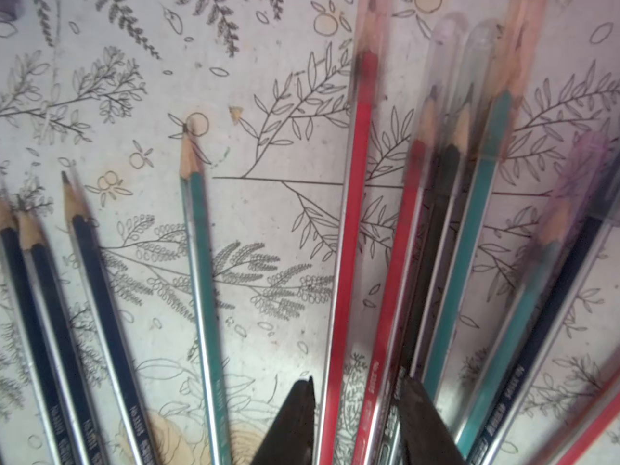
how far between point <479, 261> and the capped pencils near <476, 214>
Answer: 1.8 cm.
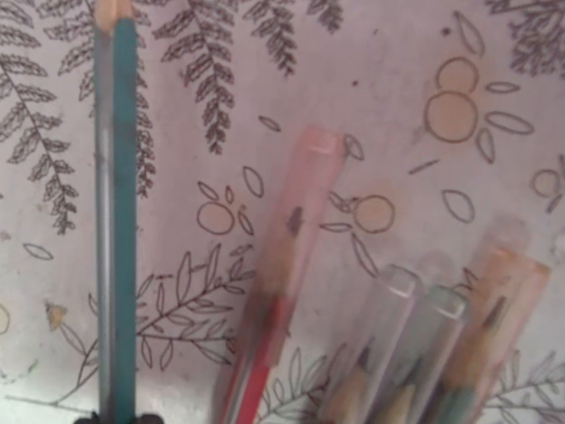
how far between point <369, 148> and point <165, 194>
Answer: 4.4 cm.
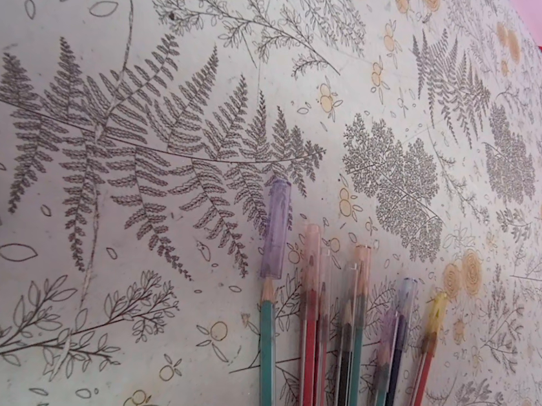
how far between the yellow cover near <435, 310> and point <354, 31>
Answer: 19.4 cm.
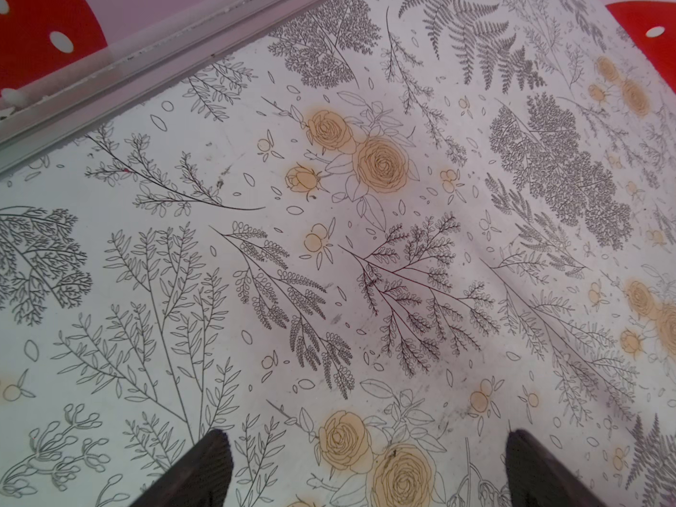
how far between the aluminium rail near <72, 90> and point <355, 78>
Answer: 18.5 cm.
